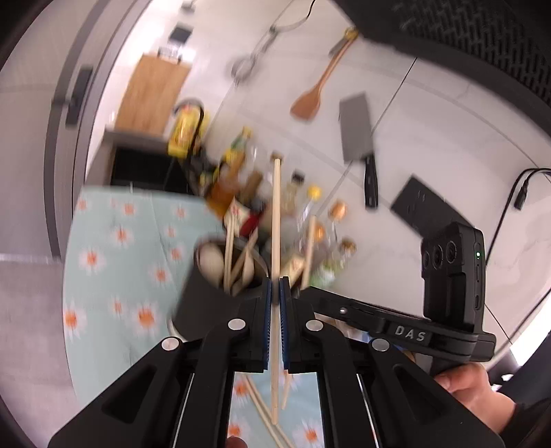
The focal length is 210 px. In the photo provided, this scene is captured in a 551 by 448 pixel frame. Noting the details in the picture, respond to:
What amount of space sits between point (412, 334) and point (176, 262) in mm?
430

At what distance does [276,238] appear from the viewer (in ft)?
0.440

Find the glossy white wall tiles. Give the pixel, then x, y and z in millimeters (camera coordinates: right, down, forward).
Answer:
(431, 113), at (336, -243, 324)

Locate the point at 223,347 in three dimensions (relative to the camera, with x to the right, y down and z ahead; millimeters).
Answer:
(-18, 43, 65)

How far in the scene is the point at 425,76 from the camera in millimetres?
318

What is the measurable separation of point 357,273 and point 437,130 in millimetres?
364

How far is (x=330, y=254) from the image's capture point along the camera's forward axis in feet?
1.419

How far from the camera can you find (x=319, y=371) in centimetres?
6.1

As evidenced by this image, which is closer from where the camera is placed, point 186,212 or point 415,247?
point 415,247

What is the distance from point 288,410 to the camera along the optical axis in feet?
0.813

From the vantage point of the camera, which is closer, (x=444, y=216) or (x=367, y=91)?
(x=444, y=216)

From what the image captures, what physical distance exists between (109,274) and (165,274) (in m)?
0.116

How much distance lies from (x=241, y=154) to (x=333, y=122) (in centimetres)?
27.0

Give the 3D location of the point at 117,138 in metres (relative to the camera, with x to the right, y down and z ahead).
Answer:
(-0.701, -0.387, 0.699)

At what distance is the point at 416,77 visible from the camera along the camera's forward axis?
33.4 centimetres

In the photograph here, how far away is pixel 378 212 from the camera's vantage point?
0.418m

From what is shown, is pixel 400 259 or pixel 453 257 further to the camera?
pixel 400 259

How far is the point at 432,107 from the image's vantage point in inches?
12.60

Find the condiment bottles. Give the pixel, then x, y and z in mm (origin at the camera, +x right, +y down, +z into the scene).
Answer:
[248, 186], at (-70, -98, 545)
